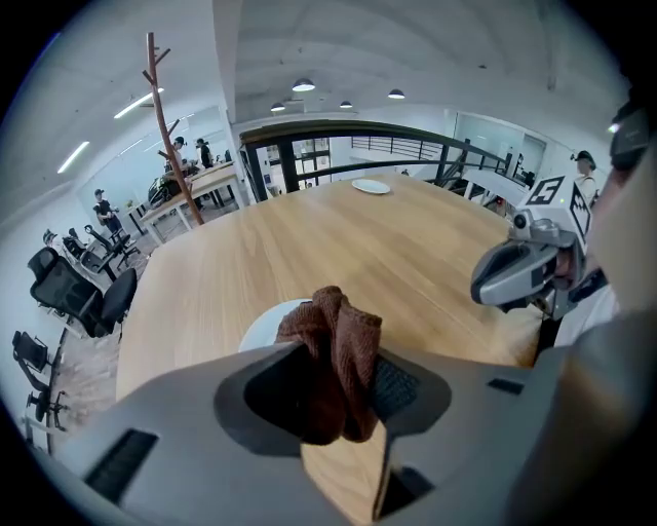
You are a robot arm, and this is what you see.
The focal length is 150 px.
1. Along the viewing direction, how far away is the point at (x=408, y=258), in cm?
28.6 cm
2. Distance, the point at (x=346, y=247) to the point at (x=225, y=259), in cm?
27.4 cm
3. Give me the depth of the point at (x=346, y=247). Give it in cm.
31.9 cm
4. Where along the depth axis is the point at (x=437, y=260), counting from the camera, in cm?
27.6 cm
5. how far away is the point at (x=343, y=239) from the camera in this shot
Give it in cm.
33.6 cm
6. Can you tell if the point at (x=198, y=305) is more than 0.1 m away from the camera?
yes
